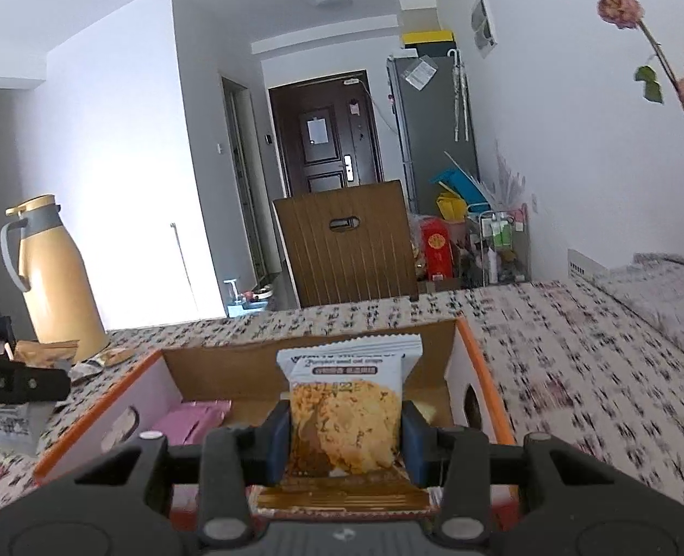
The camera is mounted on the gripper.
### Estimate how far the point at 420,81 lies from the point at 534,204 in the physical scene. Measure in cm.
153.1 cm

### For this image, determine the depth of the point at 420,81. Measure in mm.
2748 mm

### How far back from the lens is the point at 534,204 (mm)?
1759 mm

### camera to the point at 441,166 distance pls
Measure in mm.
2919 mm

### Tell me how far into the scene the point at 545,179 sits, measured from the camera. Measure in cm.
156.3 cm

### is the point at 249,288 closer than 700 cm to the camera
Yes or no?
Yes

